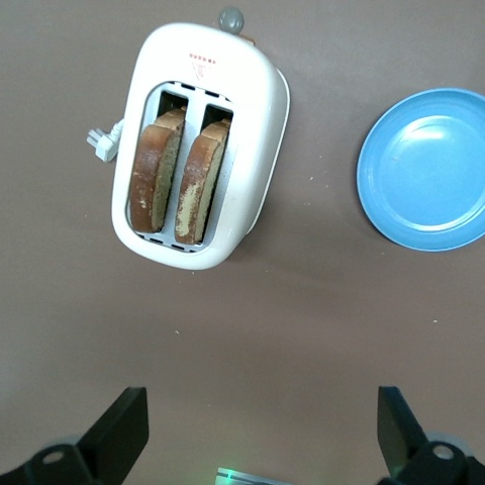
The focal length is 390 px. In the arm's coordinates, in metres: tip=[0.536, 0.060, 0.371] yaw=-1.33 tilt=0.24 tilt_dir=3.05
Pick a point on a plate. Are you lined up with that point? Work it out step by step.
Plate: pixel (441, 164)
Where the gripper would land: (301, 205)
Error right in the picture ≈ 0.177 m
Error up in the picture ≈ 0.053 m
Picture right, in the arm's axes = (cos(yaw), sin(yaw)) = (cos(-1.33), sin(-1.33)) = (0.238, -0.971)
Picture up, in the arm's axes = (-sin(yaw), cos(yaw)) = (0.971, 0.238)
Move = error right × picture right + error up × picture up = 0.177 × (0.238, -0.971) + 0.053 × (0.971, 0.238) = (0.094, -0.159) m
New position = tip + move = (0.536, 0.060) + (0.094, -0.159) = (0.630, -0.099) m
Length of the move = √(0.094² + (-0.159)²) = 0.185 m
Lined up (within 0.02 m)? 0.185 ≥ 0.02, so no
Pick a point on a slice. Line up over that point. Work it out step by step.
Slice: pixel (154, 169)
Where the gripper would land: (301, 205)
Error right in the picture ≈ -0.108 m
Error up in the picture ≈ 0.075 m
Picture right, in the arm's axes = (cos(yaw), sin(yaw)) = (cos(-1.33), sin(-1.33)) = (0.238, -0.971)
Picture up, in the arm's axes = (-sin(yaw), cos(yaw)) = (0.971, 0.238)
Move = error right × picture right + error up × picture up = -0.108 × (0.238, -0.971) + 0.075 × (0.971, 0.238) = (0.047, 0.123) m
New position = tip + move = (0.536, 0.060) + (0.047, 0.123) = (0.583, 0.183) m
Length of the move = √(0.047² + 0.123²) = 0.132 m
Lined up to begin with (within 0.02 m)? 0.132 ≥ 0.02, so no
